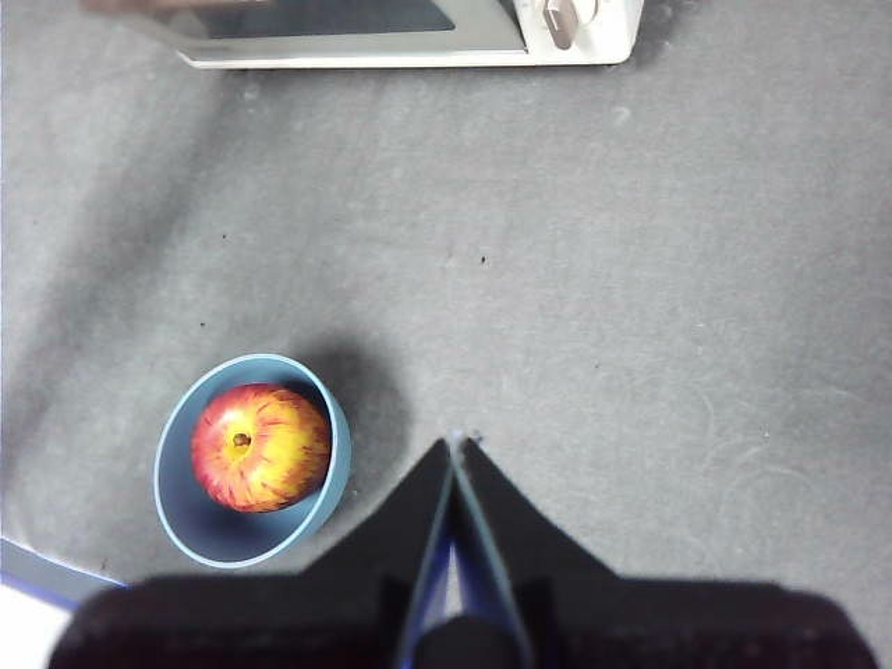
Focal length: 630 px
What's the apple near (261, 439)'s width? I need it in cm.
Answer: 7.9
